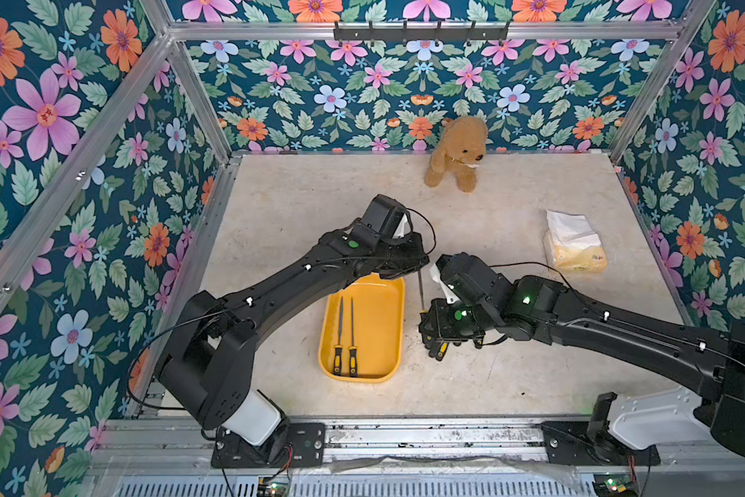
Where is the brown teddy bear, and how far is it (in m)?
(460, 150), 1.018 m
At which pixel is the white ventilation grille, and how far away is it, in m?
(129, 491), 0.714 m
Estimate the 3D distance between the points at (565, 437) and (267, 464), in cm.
51.6
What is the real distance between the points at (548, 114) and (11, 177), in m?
1.17
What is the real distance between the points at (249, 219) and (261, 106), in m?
0.32
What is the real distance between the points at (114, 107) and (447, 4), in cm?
71.4
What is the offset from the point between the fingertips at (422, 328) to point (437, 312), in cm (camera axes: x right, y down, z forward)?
1.9, -5.7, -9.0
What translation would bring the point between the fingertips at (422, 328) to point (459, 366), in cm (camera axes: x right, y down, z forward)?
8.0, 10.8, 8.8
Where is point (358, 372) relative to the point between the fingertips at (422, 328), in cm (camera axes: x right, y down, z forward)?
-12.8, 11.2, 7.0
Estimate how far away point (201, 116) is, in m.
1.14
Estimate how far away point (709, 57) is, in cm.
89.7
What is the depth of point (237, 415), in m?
0.54
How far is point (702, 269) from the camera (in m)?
0.93
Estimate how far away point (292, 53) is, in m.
1.01
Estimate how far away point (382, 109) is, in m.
1.16
